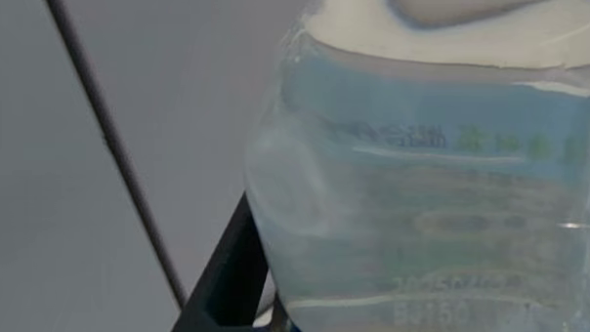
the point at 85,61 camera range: 181 millimeters
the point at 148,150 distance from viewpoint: 208 millimeters
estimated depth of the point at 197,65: 203 millimeters
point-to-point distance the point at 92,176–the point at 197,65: 45 millimeters
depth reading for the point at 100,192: 204 millimeters
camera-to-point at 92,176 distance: 199 millimeters
